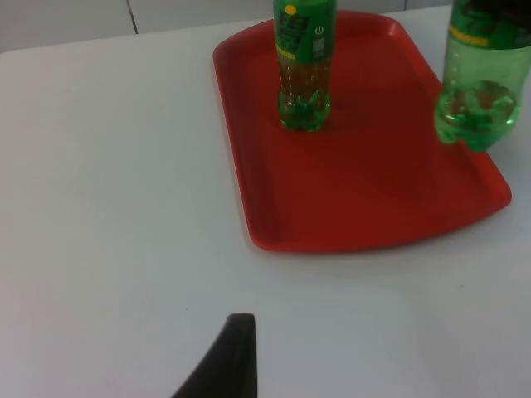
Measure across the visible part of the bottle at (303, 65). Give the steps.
Actual size ≈ 5.2 cm
Edges: (279, 65), (330, 65)
Size in pixels = 330 - 279 = 51 px
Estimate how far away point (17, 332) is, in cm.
43.5
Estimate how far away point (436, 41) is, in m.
0.681
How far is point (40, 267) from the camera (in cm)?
47.5
